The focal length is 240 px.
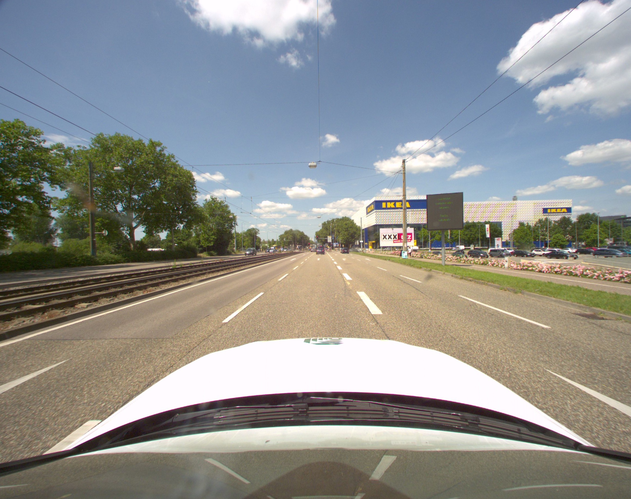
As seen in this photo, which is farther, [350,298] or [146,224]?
[146,224]

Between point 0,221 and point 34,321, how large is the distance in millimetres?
22604

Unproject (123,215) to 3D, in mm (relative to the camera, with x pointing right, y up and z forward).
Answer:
(-25700, 4189, 30876)

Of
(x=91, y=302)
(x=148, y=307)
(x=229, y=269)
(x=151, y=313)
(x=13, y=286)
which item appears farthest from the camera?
(x=229, y=269)

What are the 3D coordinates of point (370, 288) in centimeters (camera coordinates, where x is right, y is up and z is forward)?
(186, -147, 875)

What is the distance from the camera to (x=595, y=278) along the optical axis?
10.6m

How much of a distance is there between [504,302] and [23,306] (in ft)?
44.1

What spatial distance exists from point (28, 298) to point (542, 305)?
1500 centimetres

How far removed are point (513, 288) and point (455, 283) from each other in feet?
6.48

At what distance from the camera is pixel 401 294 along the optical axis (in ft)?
24.6

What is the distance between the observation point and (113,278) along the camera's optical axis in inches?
510

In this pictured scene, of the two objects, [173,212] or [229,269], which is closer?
[229,269]

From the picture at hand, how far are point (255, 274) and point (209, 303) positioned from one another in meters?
6.83

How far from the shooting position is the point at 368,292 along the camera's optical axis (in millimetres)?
7830

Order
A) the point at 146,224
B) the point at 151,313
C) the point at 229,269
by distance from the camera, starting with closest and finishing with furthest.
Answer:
1. the point at 151,313
2. the point at 229,269
3. the point at 146,224

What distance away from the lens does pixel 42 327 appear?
4.64 meters

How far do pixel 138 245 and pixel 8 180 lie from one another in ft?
50.1

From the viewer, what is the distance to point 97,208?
31021 millimetres

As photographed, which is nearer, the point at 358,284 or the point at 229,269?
the point at 358,284

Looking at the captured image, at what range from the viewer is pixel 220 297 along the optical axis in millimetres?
7466

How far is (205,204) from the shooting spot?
62266mm

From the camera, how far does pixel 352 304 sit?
6.29m

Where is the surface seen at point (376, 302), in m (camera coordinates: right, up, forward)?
(1.56, -1.48, 6.57)
